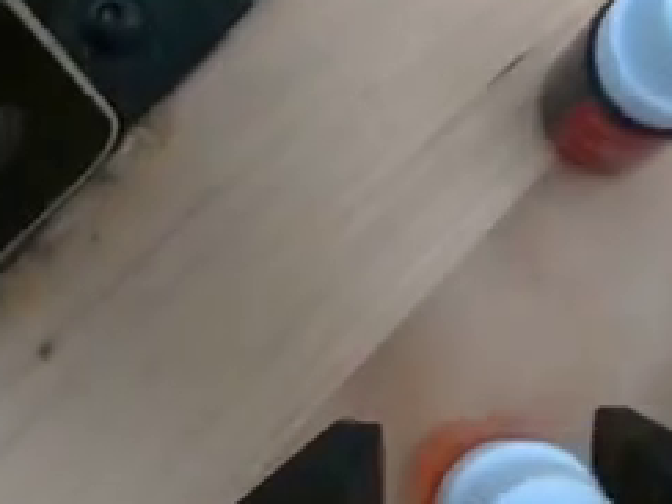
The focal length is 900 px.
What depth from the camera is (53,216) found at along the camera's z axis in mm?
121

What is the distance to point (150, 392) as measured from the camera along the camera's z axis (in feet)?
0.388

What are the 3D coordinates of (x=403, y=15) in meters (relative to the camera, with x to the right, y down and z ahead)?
(0.010, -0.033, 0.125)

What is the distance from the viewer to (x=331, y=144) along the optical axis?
0.123 metres

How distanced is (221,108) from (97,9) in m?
0.020

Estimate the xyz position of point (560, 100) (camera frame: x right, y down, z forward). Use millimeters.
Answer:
(29, -20, 115)

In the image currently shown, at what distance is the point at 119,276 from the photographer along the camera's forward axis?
0.120m

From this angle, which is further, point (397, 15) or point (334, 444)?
point (397, 15)

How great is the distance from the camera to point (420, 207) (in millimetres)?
122

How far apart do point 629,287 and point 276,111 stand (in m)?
0.054

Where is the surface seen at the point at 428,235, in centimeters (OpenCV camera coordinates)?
(1.3, -0.2, 12.1)

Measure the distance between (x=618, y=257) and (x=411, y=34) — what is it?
42 millimetres

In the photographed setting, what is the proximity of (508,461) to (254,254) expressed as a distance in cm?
4.8

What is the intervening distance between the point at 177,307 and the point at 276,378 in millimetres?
16

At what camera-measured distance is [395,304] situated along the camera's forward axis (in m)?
0.120

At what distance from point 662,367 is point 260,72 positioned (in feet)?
0.225

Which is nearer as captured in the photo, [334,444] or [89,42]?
[334,444]

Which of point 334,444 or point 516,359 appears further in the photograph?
point 516,359

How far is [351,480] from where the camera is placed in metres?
0.083

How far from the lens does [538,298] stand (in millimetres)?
120

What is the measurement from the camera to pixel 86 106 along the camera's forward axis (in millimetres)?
99
